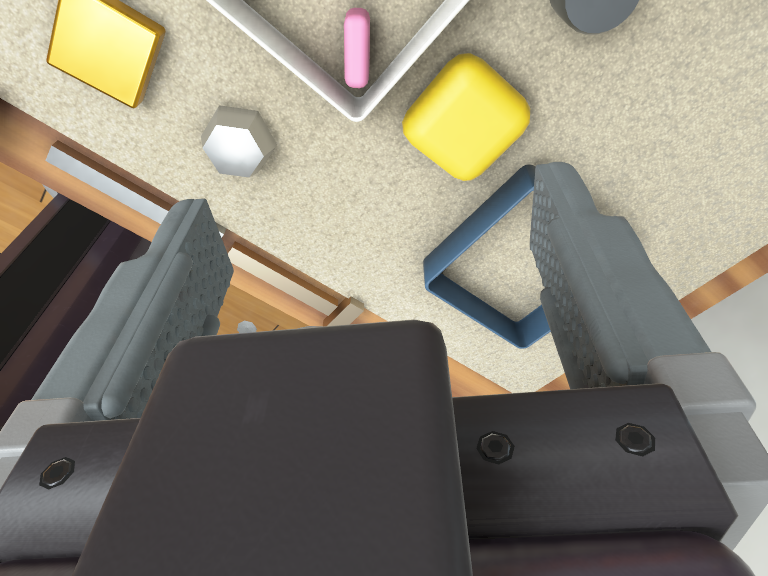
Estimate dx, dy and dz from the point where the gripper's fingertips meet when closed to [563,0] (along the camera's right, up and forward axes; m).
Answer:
(0.108, 0.148, 0.145)

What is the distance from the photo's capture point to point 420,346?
0.175ft

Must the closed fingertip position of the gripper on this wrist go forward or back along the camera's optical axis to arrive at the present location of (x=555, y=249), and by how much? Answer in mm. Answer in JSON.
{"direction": "back", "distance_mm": 38}

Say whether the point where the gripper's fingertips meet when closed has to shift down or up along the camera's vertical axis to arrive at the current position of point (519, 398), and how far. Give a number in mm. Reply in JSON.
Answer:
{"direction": "down", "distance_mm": 36}

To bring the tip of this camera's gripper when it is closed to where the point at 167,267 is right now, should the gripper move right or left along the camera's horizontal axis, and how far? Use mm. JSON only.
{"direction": "left", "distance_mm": 50}

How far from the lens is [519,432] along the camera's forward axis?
0.069m

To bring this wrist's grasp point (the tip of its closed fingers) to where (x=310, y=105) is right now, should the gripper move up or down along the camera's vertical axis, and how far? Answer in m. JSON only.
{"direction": "up", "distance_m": 0.113}

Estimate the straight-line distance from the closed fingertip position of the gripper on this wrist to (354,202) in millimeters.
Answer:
277

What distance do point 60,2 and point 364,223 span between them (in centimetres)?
25.2

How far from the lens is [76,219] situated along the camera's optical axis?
0.928 m

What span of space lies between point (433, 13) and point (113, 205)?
0.302 meters

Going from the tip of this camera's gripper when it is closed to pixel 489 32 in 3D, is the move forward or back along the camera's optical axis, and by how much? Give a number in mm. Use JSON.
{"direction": "forward", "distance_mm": 187}

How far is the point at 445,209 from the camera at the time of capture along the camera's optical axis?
43.3 centimetres

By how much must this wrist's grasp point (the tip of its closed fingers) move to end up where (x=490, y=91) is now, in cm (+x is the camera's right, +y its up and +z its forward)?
(7.4, 11.0, 18.6)

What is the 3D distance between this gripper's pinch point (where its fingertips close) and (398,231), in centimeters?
29.2

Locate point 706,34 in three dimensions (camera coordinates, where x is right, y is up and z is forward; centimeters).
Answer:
(21.5, 16.9, 34.4)

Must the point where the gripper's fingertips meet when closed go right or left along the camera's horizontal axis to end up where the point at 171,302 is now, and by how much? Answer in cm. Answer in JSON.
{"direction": "left", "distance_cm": 4.6}

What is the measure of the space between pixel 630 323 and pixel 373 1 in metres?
0.309

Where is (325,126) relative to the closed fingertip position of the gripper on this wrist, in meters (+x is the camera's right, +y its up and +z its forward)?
(-0.040, 0.101, 0.229)

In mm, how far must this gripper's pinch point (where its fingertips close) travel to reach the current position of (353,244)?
301
